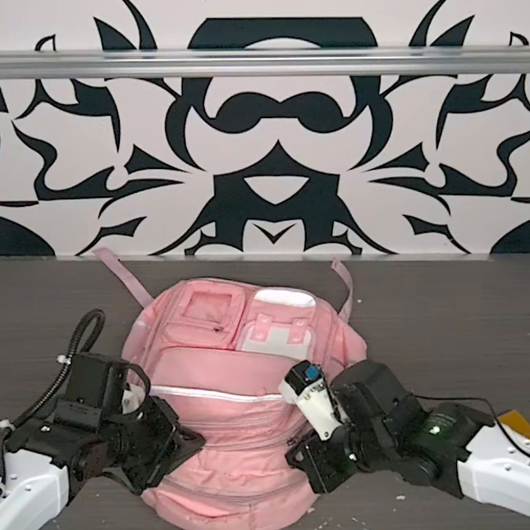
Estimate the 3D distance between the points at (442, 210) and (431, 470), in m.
0.75
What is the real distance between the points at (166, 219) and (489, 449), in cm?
82.2
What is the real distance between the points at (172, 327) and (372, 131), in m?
0.48
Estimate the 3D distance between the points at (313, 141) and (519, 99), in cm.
34.7
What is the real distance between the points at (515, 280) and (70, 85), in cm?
90.4
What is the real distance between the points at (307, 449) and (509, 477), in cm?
23.8
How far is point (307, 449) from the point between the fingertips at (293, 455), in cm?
11.2
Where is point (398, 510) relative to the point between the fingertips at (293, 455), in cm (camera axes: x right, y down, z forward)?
16.1, 10.0, 8.8
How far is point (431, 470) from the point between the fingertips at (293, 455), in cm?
26.7
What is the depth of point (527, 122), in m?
1.05
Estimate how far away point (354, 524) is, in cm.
90.1
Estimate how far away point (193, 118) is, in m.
1.06
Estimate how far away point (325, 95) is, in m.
1.03
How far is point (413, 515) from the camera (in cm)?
91.1
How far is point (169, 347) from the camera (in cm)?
97.6
